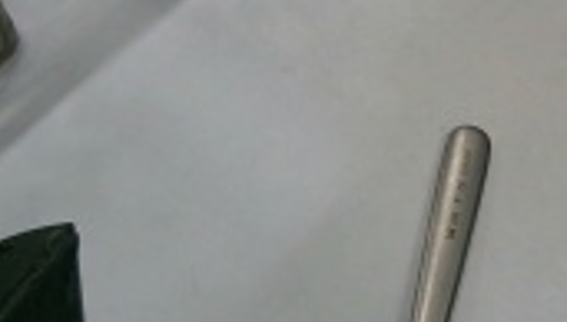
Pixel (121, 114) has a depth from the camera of 219 millimetres.
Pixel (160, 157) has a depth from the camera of 212 millimetres.
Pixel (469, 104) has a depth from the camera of 221 millimetres.
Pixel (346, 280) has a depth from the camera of 194 millimetres.
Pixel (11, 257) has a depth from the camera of 87 millimetres.
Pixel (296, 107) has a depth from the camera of 220 millimetres.
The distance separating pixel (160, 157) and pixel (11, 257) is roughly 125 millimetres.
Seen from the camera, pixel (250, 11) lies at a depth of 238 millimetres.
